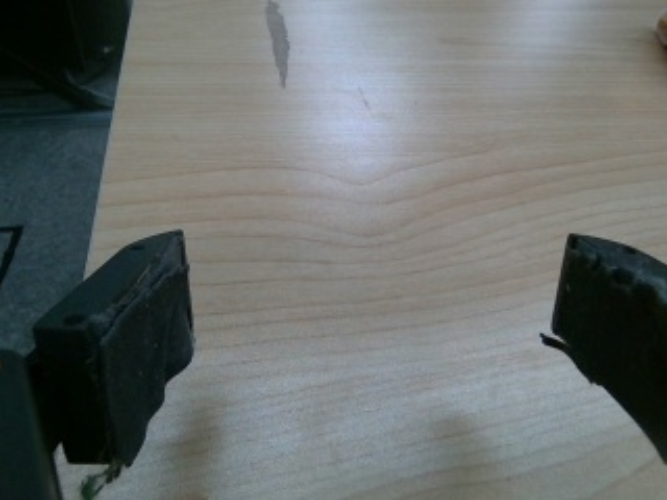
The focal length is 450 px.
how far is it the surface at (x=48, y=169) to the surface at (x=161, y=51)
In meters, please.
1.09 meters
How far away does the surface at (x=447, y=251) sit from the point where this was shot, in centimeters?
15 centimeters
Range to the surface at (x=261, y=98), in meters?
0.19 meters
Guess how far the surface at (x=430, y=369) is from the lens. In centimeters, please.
12 centimeters
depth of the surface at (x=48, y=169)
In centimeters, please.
110 centimeters
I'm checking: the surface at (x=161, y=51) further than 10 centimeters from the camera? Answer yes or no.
yes
